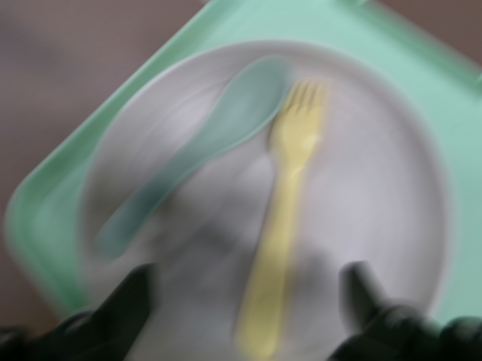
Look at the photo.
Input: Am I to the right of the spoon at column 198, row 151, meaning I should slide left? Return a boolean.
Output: true
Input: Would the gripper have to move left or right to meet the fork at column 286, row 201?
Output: right
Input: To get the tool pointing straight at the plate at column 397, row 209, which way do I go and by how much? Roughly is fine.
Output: right: 3 in, up: 1 in
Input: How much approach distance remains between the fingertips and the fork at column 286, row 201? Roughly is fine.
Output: approximately 1 in
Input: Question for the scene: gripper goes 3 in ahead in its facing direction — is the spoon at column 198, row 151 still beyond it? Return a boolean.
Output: false
